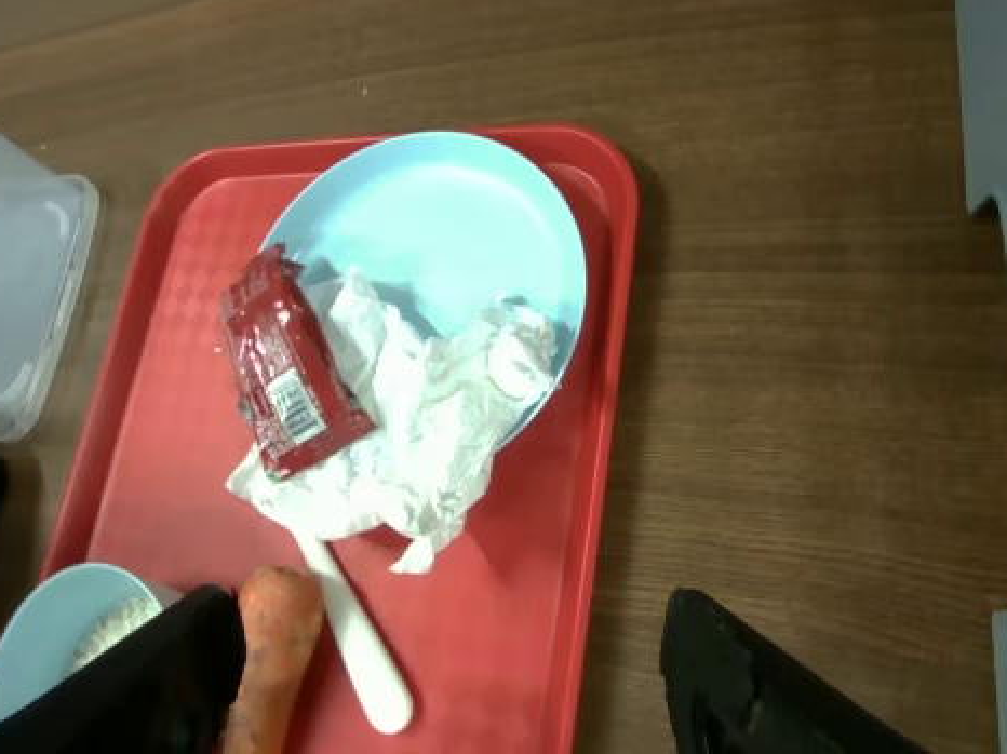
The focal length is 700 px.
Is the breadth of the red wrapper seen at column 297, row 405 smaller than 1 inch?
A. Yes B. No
B
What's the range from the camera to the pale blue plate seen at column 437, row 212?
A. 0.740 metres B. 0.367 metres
B
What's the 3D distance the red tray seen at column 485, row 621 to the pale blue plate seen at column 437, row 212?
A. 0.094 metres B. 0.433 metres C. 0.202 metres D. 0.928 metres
C
